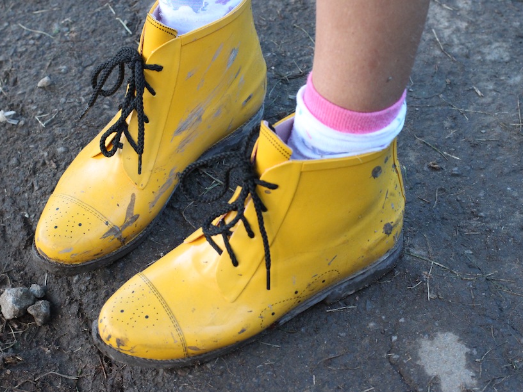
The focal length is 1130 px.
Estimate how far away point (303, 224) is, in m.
0.873
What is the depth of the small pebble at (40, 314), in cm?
94.1
